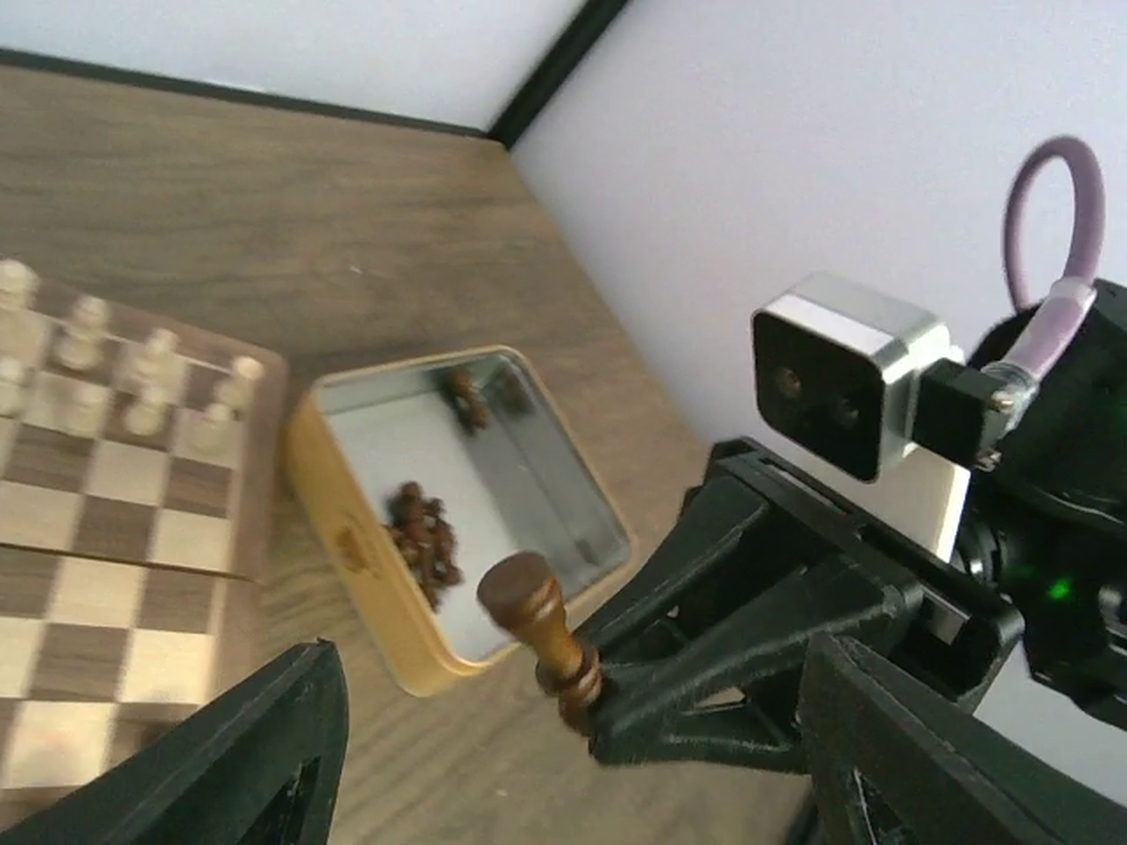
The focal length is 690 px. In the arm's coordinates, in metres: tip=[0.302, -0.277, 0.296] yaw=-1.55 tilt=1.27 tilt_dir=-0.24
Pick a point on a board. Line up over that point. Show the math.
Board: at (115, 493)
Going straight down, the gripper lands: below the picture
Error right in the picture: about -0.063 m
Error up in the picture: about 0.151 m
Picture right, in the arm's axes = (cos(yaw), sin(yaw)) = (cos(-1.55), sin(-1.55)) = (0.021, -1.000)
Picture up, in the arm's axes = (-sin(yaw), cos(yaw)) = (1.000, 0.021)
Move = error right * picture right + error up * picture up = -0.063 * (0.021, -1.000) + 0.151 * (1.000, 0.021) = (0.150, 0.066) m
New position = tip + move = (0.302, -0.277) + (0.150, 0.066) = (0.452, -0.211) m
Length of the move = sqrt(0.150^2 + 0.066^2) = 0.164 m
Lined up before the move (within 0.02 m)? 0.164 >= 0.02, so no
